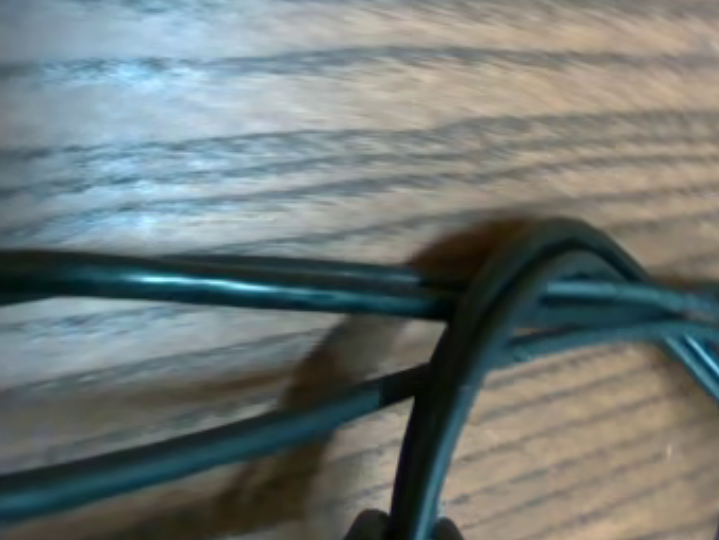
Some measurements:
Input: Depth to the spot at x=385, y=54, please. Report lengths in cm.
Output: The spot at x=385, y=54 sits about 9.9 centimeters away.
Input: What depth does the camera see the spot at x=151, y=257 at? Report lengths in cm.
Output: The depth is 8.7 centimeters.
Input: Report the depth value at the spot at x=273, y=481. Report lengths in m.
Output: About 0.100 meters.
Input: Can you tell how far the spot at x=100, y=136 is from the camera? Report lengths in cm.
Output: Roughly 8.2 centimeters.
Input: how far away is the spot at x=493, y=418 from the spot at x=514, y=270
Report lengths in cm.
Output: I'd say 2.9 centimeters.
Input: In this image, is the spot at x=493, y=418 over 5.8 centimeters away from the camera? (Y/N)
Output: Y
